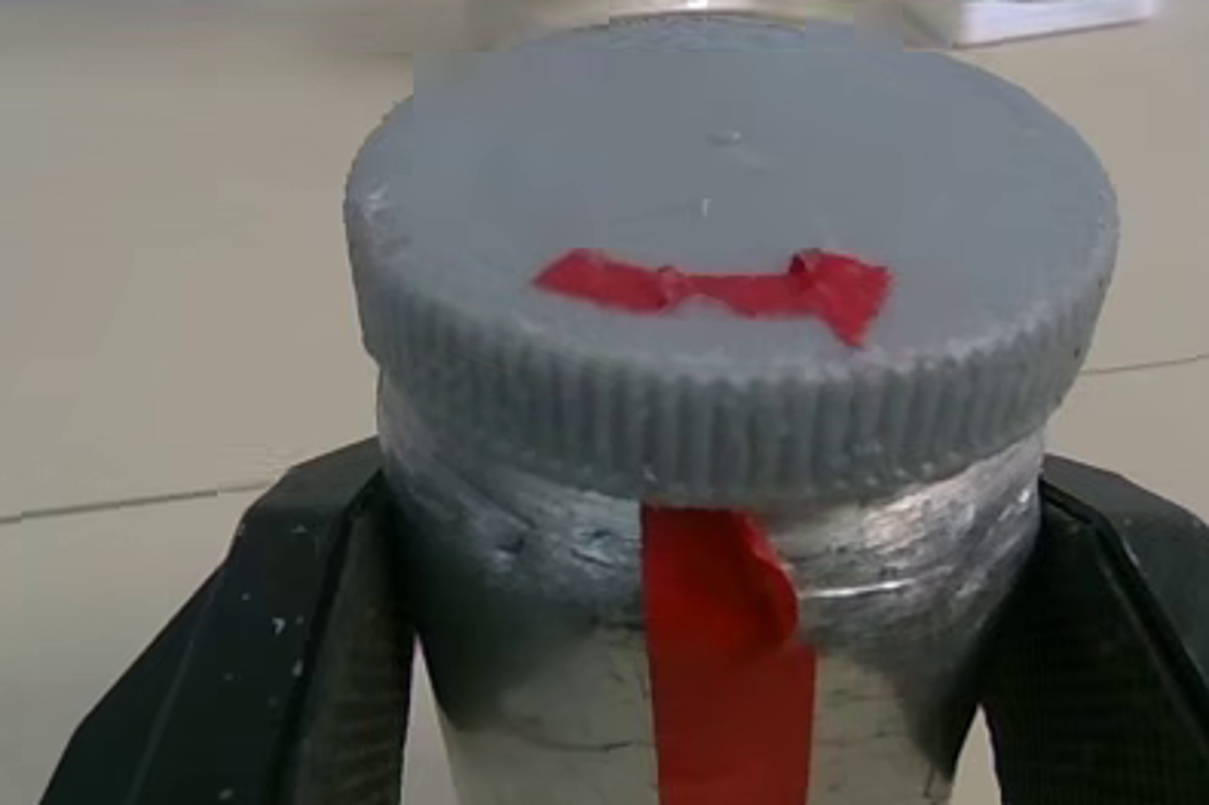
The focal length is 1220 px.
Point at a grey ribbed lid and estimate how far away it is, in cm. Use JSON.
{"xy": [702, 142], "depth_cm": 7.9}
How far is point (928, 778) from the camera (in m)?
0.08
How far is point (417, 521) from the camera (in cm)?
7.7
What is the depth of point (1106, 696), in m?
0.07
